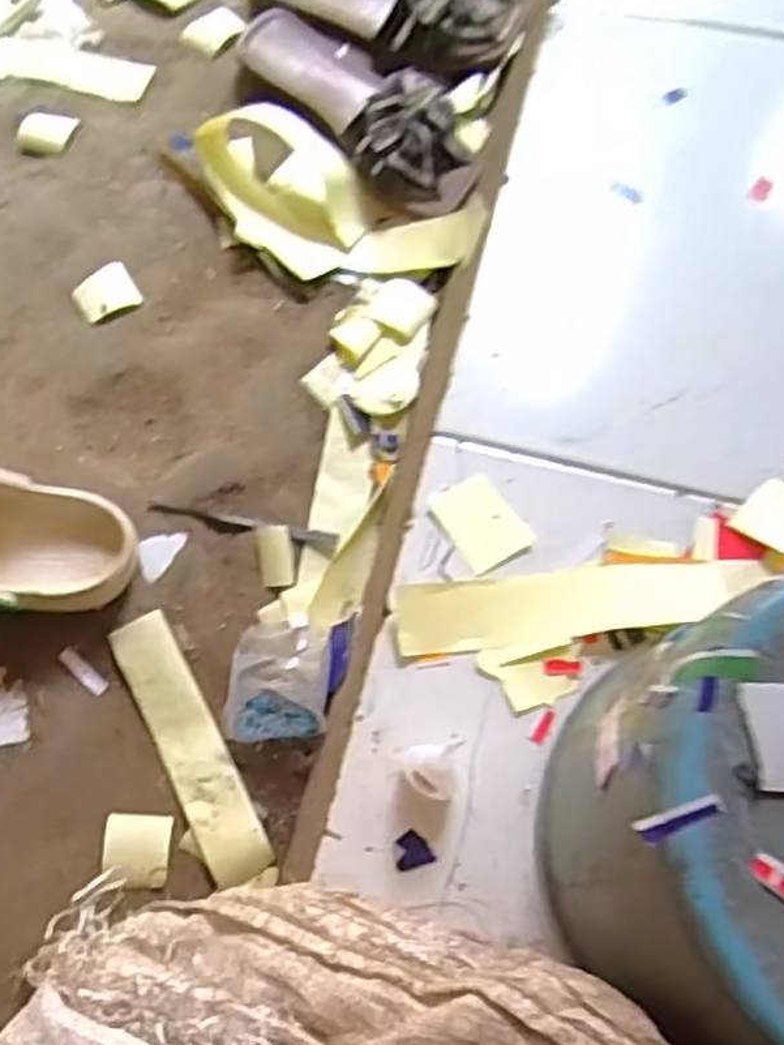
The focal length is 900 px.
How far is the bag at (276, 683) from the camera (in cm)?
63.5
